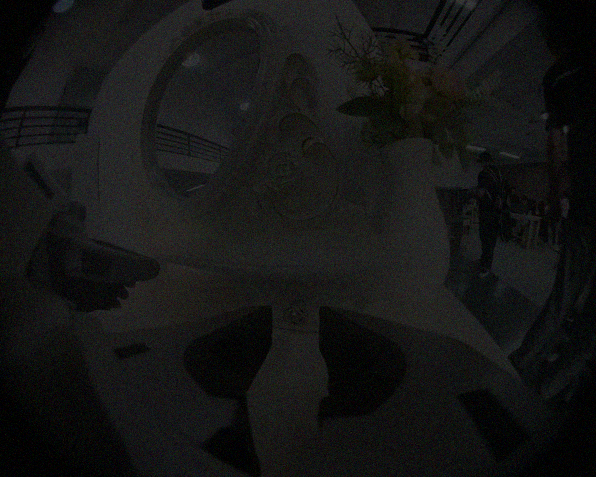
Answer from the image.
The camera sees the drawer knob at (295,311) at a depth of 14 cm.
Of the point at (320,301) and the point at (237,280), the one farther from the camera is the point at (237,280).
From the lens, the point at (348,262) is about 11 cm away.
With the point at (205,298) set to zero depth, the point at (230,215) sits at 4 cm.
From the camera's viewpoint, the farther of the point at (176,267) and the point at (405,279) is the point at (176,267).
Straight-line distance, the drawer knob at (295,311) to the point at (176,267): 43 cm.
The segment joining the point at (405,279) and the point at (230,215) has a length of 30 cm.
